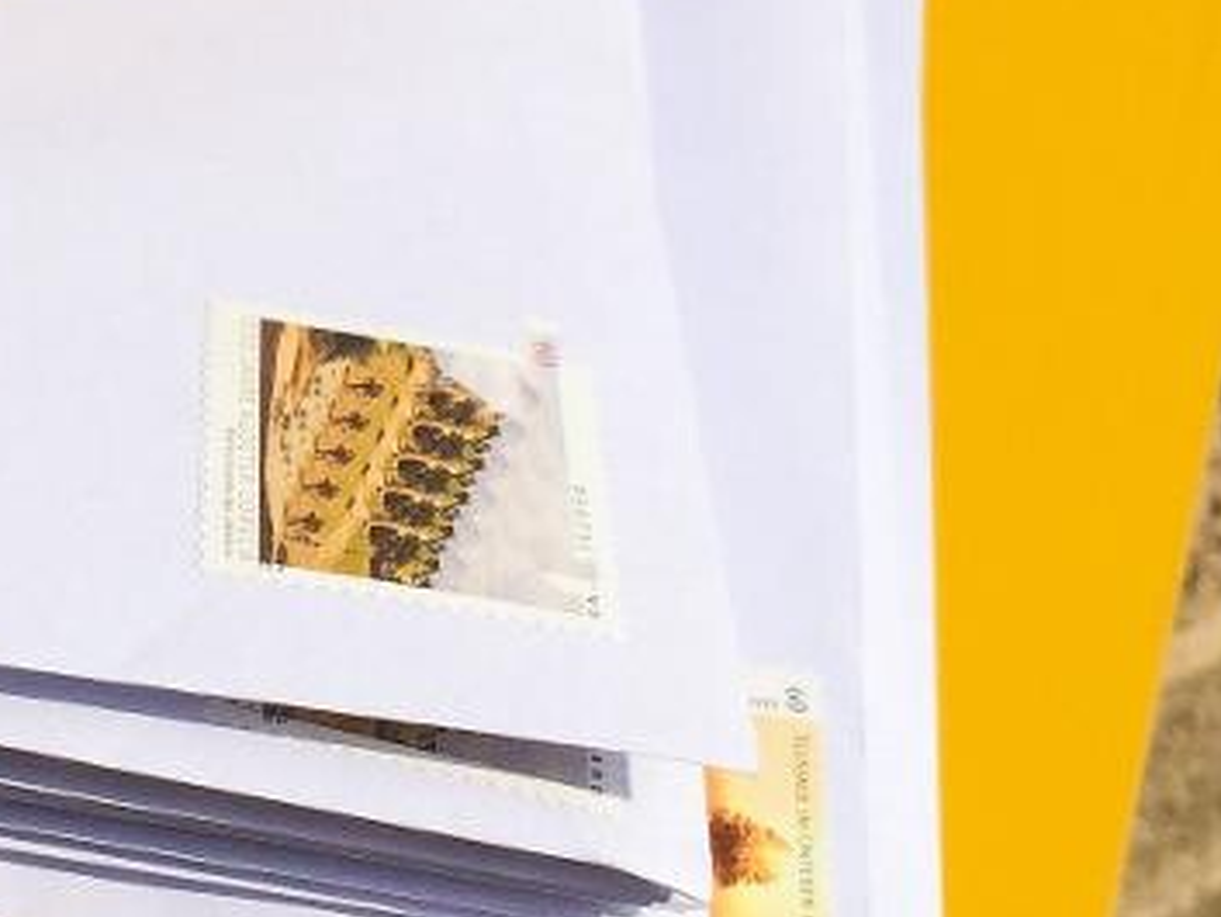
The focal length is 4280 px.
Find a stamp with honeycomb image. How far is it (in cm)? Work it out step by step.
Pixel: (409, 465)
Edge pixels: (230, 406), (593, 527)
Size in the image = √((593 - 230)² + (527 - 406)²) = 383 px
True size ≈ 3.2 cm
Depth = focal length × true size / size in the image = 4280 × 3.2 / 383 = 35.8 cm
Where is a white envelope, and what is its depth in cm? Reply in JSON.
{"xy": [91, 299], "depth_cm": 36.4}
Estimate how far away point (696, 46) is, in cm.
42.2
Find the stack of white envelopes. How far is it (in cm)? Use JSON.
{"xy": [271, 534], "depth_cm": 35.0}
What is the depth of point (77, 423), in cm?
35.5
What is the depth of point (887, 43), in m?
0.430
